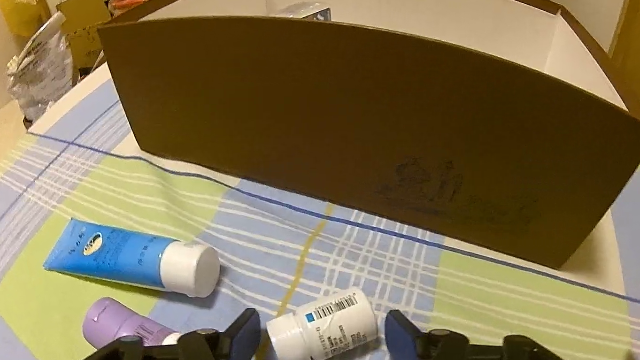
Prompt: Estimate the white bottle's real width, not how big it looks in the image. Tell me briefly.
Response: About 2.5 centimetres, judging by the image.

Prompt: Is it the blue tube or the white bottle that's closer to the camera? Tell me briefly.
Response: The white bottle, it seems.

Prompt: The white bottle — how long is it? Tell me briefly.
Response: It measures roughly 4.6 centimetres.

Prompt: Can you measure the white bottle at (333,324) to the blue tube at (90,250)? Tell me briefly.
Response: Looks like 15.9 centimetres.

